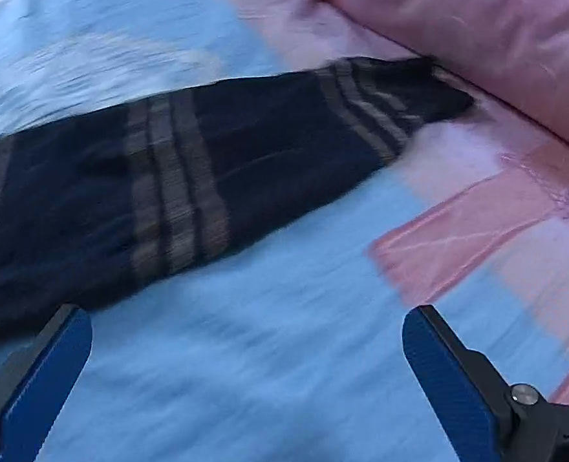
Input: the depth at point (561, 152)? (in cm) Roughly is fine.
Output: 25
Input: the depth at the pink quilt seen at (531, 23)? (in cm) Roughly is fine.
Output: 22
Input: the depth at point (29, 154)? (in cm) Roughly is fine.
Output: 24
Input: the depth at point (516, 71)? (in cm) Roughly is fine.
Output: 25
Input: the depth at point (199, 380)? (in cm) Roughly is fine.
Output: 16
